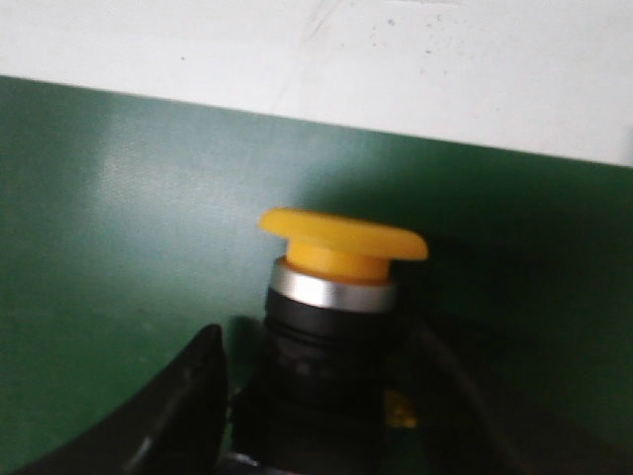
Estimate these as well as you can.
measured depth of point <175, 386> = 8.4 centimeters
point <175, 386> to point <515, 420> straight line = 5.5 centimeters
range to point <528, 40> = 19.3 centimeters
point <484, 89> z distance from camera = 19.4 centimeters
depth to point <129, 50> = 20.9 centimeters
